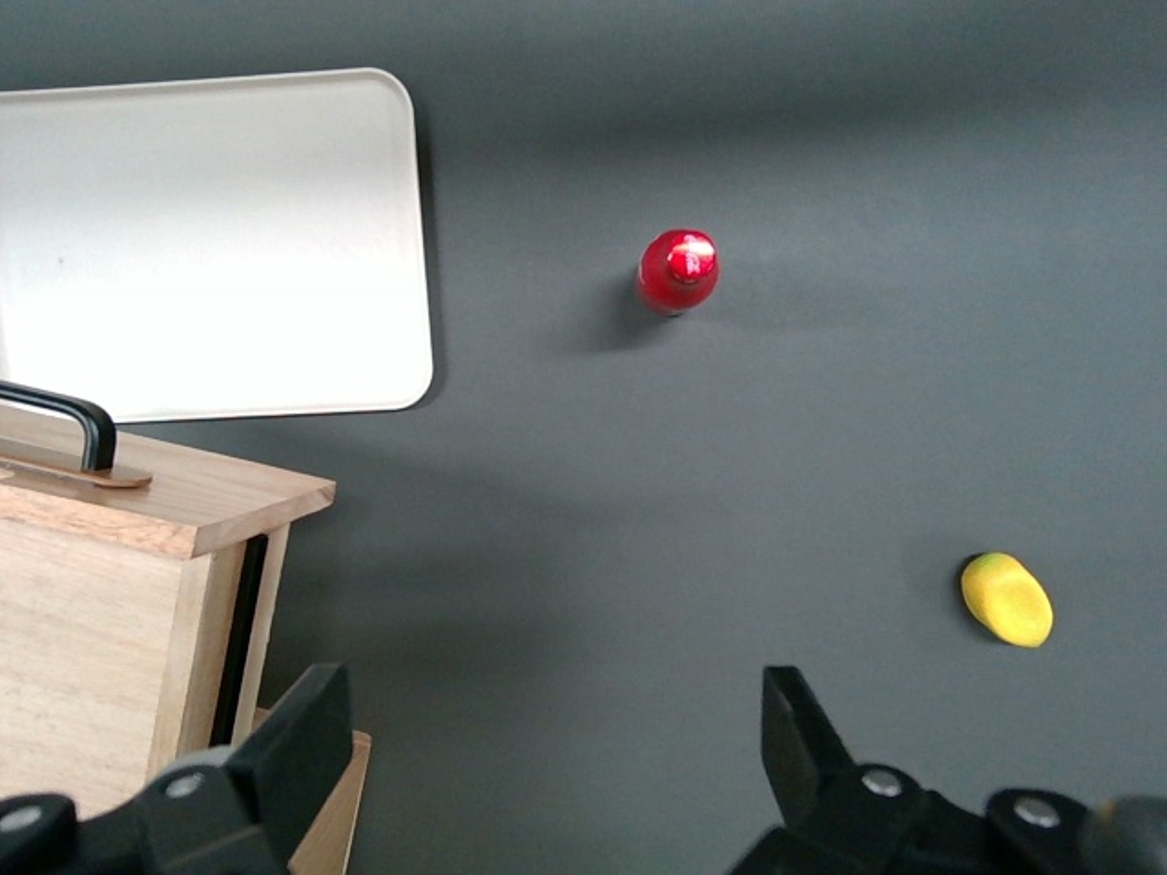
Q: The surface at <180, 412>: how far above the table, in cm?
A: 0.0 cm
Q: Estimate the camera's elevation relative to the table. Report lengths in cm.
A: 58.5 cm
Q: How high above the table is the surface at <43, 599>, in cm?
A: 25.4 cm
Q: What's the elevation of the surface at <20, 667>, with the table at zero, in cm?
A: 25.5 cm
